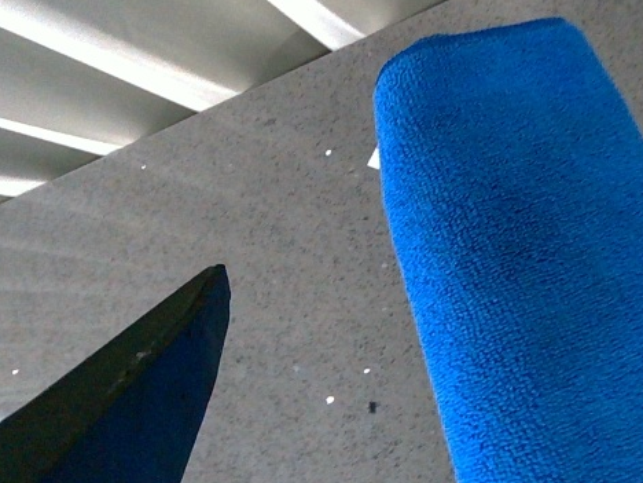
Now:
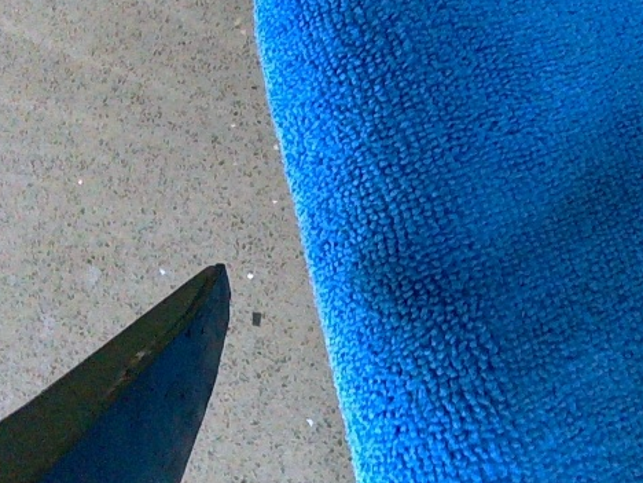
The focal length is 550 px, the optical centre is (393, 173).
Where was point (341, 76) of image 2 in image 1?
[437, 232]
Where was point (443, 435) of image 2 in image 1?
[508, 447]
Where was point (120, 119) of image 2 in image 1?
[262, 245]
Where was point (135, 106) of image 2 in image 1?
[274, 235]
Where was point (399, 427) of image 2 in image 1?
[482, 443]
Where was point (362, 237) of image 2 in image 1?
[454, 327]
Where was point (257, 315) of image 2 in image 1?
[373, 404]
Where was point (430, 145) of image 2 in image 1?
[491, 270]
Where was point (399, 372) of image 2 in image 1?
[480, 409]
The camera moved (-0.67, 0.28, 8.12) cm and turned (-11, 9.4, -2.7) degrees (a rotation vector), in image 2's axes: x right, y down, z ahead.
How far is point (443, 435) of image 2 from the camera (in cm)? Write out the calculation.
Match in image 1: (508, 447)
Lens distortion: small
Without the rotation = (508, 447) rotated by (11, -9.4, 2.7) degrees = (402, 324)
Parallax in y = 324 - 435 = -111 px
Pixels from centre = 324 - 173 = 151 px
Depth = (focal length * move down - pixels from centre * move ahead) / parallax = (550 * 0.28 - 151 * 8.12) / (-111) = (154 - 1226.12) / (-111) = -1072.12 / (-111) = 9.7 cm
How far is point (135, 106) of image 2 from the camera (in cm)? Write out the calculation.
Match in image 1: (274, 235)
Lens distortion: small
Without the rotation = (274, 235) rotated by (11, -9.4, 2.7) degrees = (175, 121)
Parallax in x = 175 - 135 = 40 px
Pixels from centre = 175 - 393 = -218 px
Depth = (focal length * move right - pixels from centre * move ahead) / parallax = (550 * (-0.67) - (-218) * 8.12) / 40 = (-368.5 - (-1770.16)) / 40 = 1401.66 / 40 = 35.0 cm
